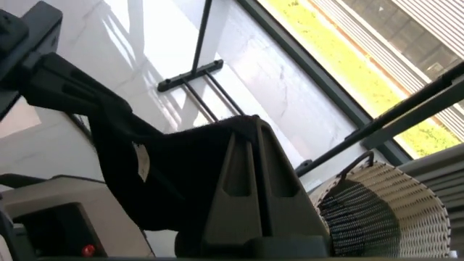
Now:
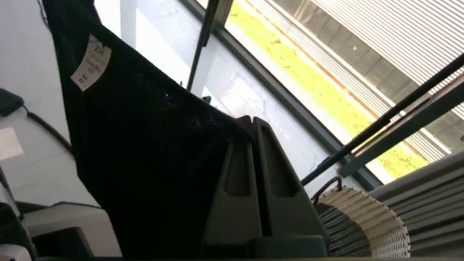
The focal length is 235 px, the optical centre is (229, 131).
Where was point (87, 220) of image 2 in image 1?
[88, 195]
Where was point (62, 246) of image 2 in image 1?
[62, 222]
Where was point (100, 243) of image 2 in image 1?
[103, 218]
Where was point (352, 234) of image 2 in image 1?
[378, 212]
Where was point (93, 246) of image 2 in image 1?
[94, 221]
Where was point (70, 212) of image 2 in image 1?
[69, 186]
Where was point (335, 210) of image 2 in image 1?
[360, 187]
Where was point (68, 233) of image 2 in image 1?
[67, 208]
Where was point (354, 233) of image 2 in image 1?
[381, 212]
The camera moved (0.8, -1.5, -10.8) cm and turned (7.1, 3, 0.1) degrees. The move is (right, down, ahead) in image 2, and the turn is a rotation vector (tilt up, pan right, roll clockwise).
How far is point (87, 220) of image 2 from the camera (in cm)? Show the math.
Same point in image 1: (88, 195)
Lens distortion: small
Corrected for the turn = (88, 195) rotated by (-7.1, -3, -0.1) degrees = (64, 231)
Shift in x = 64 − 87 = -23 px
Pixels from centre = 64 − 229 = -165 px
Depth = (focal length × move right − pixels from centre × move ahead) / shift = (235 × 0.8 − (-165) × (-10.8)) / (-23) = (188 − 1782) / (-23) = -1594 / (-23) = 69.3 cm
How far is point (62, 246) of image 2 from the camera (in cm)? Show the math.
Same point in image 1: (62, 222)
Lens distortion: small
Corrected for the turn = (62, 222) rotated by (-7.1, -3, -0.1) degrees = (32, 262)
Shift in x = 32 − 62 = -30 px
Pixels from centre = 32 − 229 = -197 px
Depth = (focal length × move right − pixels from centre × move ahead) / shift = (235 × 0.8 − (-197) × (-10.8)) / (-30) = (188 − 2127.6) / (-30) = -1939.6 / (-30) = 64.7 cm
